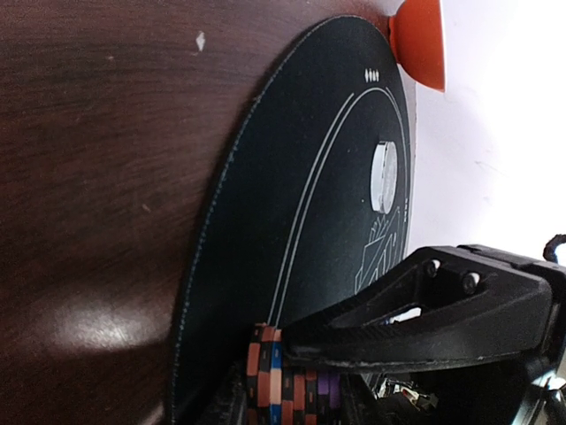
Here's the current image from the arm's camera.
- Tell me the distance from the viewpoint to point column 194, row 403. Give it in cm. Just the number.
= 7.7
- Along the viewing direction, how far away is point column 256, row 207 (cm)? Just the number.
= 9.5
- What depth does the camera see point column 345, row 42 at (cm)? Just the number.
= 14.4
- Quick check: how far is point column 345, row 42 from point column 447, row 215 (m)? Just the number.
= 0.528
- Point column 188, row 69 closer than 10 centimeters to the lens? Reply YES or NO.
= YES
